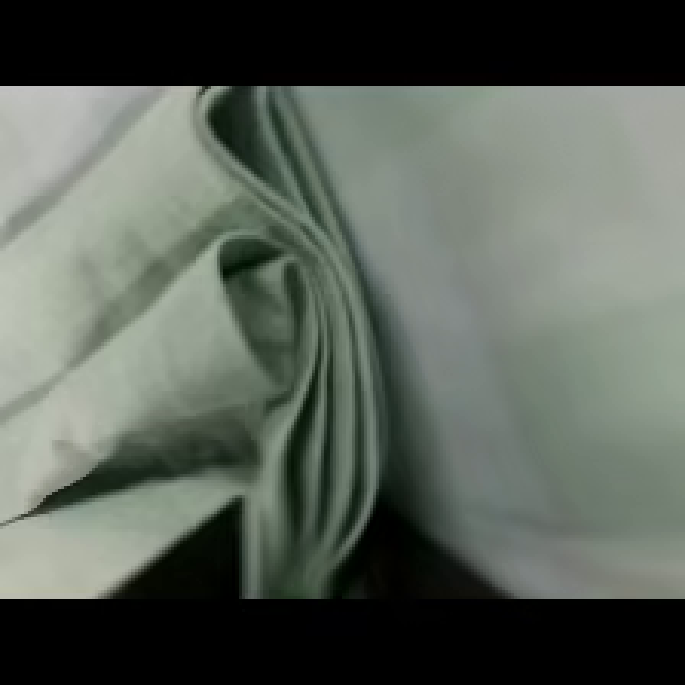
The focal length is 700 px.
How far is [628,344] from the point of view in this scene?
118 millimetres

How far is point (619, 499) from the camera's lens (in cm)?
12.3

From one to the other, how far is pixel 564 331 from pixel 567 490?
0.029 meters

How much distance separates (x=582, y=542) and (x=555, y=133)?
0.241ft

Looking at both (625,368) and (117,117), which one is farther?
(117,117)

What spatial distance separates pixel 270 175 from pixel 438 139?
0.035 meters

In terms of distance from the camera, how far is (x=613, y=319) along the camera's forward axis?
4.63 inches

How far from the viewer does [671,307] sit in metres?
0.111

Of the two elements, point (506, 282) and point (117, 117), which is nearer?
point (506, 282)

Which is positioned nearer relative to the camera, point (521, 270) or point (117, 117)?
point (521, 270)

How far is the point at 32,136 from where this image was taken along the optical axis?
0.672 ft

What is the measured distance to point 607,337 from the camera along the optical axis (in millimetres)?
120

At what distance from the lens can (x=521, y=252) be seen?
0.404ft

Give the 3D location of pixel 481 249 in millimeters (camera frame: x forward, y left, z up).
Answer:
(126, -33, 24)

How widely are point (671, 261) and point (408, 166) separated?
0.046m

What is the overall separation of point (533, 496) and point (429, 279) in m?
0.046

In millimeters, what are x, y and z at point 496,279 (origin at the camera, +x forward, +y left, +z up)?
(127, -36, 18)

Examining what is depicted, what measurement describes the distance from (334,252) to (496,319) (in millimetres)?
34

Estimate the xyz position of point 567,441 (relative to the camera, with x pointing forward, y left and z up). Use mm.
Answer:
(132, -51, -12)

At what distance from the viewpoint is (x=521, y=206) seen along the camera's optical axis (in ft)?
0.394

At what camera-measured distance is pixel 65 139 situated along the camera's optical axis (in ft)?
0.639
